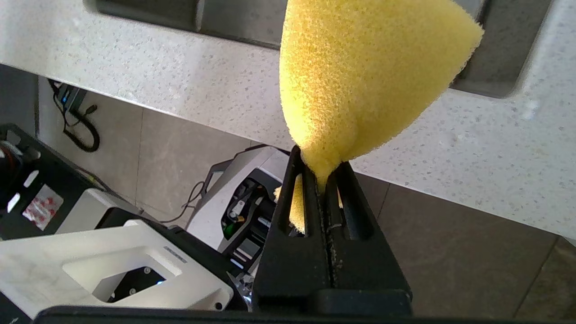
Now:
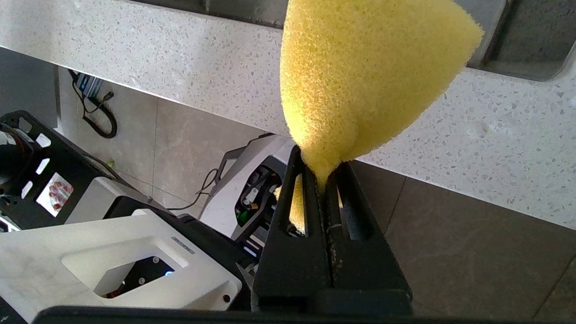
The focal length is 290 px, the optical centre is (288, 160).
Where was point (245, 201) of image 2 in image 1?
[232, 214]
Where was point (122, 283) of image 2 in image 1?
[111, 295]
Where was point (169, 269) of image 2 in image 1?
[160, 278]
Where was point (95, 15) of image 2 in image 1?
[93, 32]
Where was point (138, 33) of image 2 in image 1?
[137, 50]
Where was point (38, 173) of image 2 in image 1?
[25, 185]
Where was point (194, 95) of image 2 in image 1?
[190, 109]
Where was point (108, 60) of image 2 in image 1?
[105, 75]
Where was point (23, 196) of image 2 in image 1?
[9, 209]
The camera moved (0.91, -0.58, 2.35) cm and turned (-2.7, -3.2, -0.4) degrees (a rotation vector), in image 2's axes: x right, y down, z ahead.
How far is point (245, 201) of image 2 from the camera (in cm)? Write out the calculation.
Match in image 1: (232, 214)
Lens distortion: small
With the camera's turn undone = (232, 214) rotated by (2.7, 3.2, 0.4) degrees = (249, 199)
Disparity in x = 249 - 245 = 4 px, too small to triangulate
Depth by eye: about 115.0 cm
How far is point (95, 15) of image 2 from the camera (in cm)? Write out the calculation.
Match in image 1: (93, 32)
Lens distortion: small
With the camera's turn undone = (93, 32) rotated by (2.7, 3.2, 0.4) degrees = (113, 19)
Disparity in x = 113 - 95 = 18 px
Pixels from centre = 113 - 288 = -175 px
Depth = (focal length * move right - pixels from centre * move ahead) / disparity = (290 * 0.91 - (-175) * 2.35) / 18 = (263.9 - (-411.25)) / 18 = 675.15 / 18 = 37.5 cm
